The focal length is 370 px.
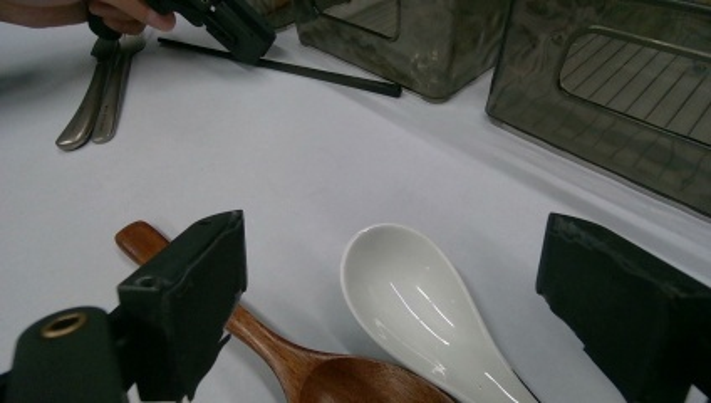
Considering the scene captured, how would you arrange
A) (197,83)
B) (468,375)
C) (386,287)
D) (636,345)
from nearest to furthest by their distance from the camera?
(636,345) < (468,375) < (386,287) < (197,83)

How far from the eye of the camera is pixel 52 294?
0.159m

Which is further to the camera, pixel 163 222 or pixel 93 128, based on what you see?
pixel 93 128

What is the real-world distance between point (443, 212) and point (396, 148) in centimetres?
5.1

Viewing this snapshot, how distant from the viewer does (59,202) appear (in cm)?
19.9

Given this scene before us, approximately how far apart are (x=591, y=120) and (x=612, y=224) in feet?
0.160

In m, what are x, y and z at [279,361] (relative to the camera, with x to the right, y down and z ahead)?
(-0.025, 0.053, 0.121)

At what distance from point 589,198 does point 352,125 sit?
0.427ft

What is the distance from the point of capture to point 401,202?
0.177m

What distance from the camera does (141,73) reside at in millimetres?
295

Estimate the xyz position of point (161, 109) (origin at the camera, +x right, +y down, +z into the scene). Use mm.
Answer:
(-135, -64, 254)

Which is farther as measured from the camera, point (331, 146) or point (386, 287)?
point (331, 146)

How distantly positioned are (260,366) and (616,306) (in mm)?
111

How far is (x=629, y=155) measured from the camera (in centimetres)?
16.5

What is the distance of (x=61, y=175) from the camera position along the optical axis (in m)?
0.214

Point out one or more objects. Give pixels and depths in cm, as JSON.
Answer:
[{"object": "white ceramic spoon", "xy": [411, 294], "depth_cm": 13.5}, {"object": "wooden spoon", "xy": [269, 345], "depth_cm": 12.5}]

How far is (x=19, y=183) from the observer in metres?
0.212

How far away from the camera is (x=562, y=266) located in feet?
0.276
